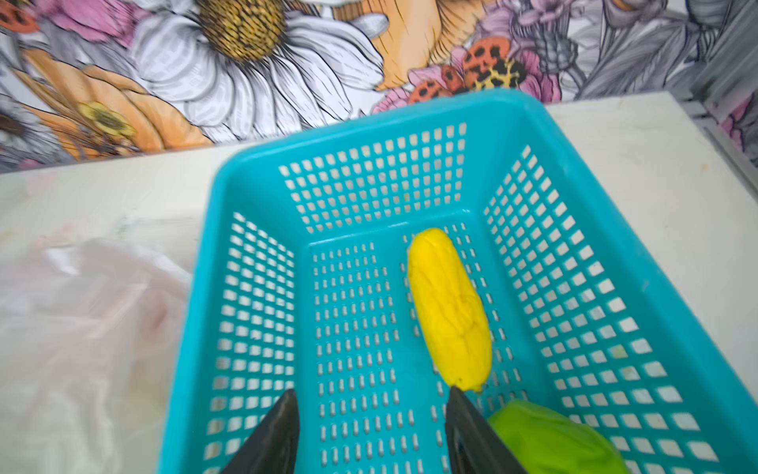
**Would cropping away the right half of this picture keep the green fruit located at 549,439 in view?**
No.

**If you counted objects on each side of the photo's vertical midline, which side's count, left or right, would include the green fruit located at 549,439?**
Right.

